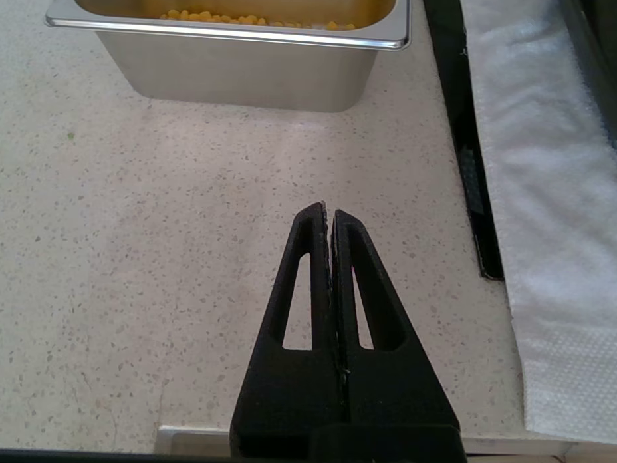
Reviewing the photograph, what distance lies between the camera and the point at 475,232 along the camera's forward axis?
30.9 cm

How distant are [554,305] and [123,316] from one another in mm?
278

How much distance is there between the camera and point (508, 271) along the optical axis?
0.293m

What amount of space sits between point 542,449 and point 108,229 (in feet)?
1.021

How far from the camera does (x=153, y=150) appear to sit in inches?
13.41

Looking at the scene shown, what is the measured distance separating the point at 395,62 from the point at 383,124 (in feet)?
0.252

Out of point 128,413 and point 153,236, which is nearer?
point 128,413

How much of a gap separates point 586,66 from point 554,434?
24.9 centimetres

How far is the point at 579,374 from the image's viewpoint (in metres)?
0.263

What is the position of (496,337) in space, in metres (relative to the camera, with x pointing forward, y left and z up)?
(0.275, -0.117, -0.067)

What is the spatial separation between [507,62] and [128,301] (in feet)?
1.199

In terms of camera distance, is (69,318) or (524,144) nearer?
(69,318)

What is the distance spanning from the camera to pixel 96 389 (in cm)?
25.2

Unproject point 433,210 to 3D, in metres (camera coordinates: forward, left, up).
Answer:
(0.319, -0.090, 0.015)

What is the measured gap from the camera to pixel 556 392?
0.259 metres

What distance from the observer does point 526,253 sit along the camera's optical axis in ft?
0.981

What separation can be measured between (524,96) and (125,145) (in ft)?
1.083

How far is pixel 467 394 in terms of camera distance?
258 millimetres

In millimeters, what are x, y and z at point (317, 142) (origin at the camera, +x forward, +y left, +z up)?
(347, -7, 71)

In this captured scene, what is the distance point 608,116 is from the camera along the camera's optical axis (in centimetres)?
30.4

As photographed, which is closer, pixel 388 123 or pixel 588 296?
pixel 588 296
